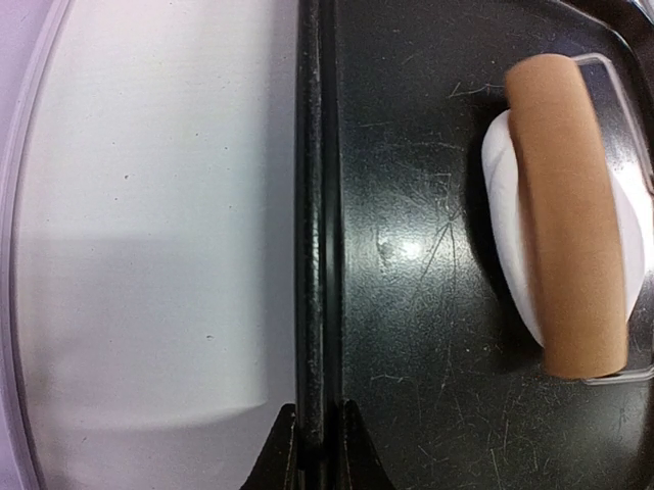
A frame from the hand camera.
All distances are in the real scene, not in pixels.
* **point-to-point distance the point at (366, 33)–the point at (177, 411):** 0.143 m
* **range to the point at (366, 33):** 0.111 m
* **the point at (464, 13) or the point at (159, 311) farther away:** The point at (464, 13)
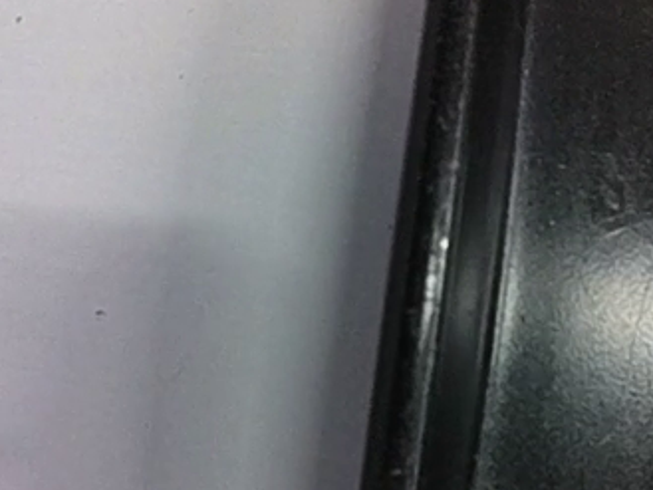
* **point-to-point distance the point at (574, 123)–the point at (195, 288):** 0.061 m
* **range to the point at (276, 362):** 0.096 m
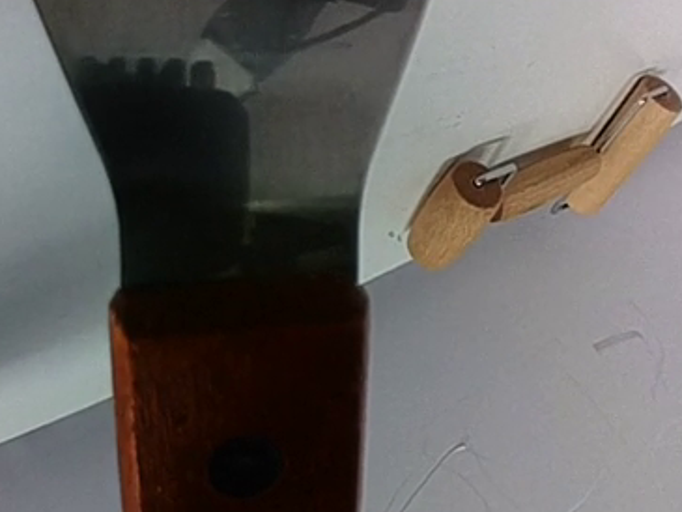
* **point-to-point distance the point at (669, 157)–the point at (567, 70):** 0.301 m
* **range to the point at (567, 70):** 0.281 m
